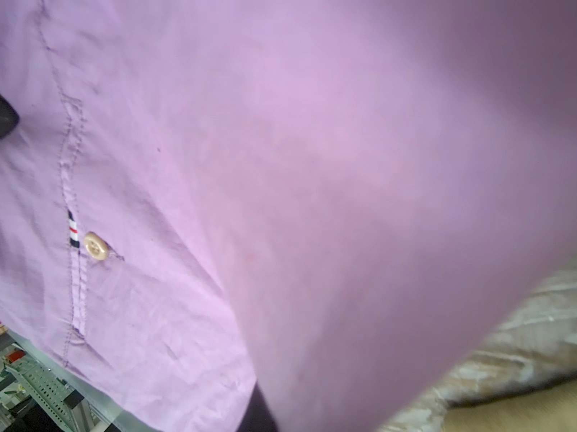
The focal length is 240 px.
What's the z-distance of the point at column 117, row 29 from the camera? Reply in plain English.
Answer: In camera coordinates, the point at column 117, row 29 has a depth of 0.113 m.
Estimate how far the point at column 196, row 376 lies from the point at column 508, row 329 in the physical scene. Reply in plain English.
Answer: The estimated distance from the point at column 196, row 376 to the point at column 508, row 329 is 0.192 m.
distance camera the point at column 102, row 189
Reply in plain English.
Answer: In this image, the depth of the point at column 102, row 189 is roughly 0.145 m.
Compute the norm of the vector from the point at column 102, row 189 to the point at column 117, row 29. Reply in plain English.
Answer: As the crow flies, the point at column 102, row 189 to the point at column 117, row 29 is 0.079 m.
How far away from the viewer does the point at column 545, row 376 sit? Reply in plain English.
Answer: In this image, the depth of the point at column 545, row 376 is roughly 0.125 m.
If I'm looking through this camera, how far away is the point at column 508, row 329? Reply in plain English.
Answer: The camera is separated from the point at column 508, row 329 by 0.124 m.
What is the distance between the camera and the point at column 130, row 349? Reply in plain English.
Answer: In this image, the depth of the point at column 130, row 349 is roughly 0.180 m.
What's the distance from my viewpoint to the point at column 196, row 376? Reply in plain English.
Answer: By my estimate, the point at column 196, row 376 is 0.171 m from the camera.
